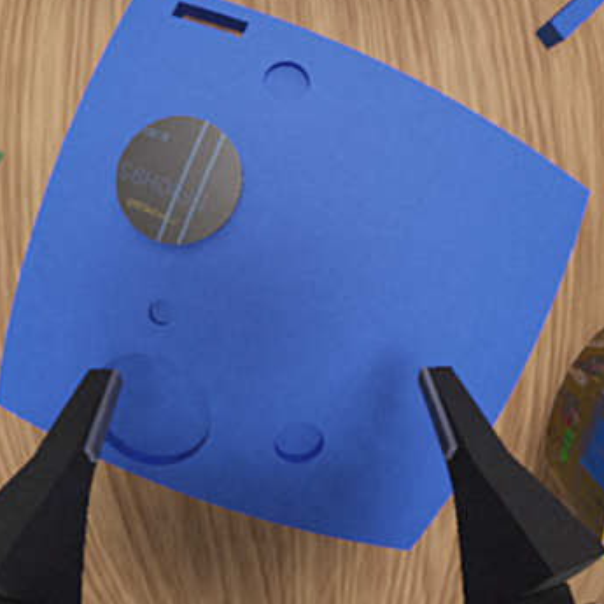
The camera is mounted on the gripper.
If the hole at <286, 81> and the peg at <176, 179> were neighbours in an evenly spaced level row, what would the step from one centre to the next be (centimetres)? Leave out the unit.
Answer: 4
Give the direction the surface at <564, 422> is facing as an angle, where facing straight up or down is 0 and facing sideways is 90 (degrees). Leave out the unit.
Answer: 76
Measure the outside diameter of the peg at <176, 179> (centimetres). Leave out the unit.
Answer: 4
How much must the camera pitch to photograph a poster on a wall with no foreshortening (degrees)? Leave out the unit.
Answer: 77
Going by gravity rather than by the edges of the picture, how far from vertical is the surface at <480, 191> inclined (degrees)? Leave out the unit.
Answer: 90
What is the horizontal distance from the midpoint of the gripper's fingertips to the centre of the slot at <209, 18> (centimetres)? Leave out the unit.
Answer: 10
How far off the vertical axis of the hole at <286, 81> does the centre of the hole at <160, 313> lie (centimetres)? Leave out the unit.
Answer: 8
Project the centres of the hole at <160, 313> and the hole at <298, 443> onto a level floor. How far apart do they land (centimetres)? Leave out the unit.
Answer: 6
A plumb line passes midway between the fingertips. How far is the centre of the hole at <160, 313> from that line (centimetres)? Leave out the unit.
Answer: 3
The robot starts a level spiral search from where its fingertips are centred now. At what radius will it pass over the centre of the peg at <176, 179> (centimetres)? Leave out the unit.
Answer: 6
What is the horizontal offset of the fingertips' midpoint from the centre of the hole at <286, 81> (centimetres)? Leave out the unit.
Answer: 8
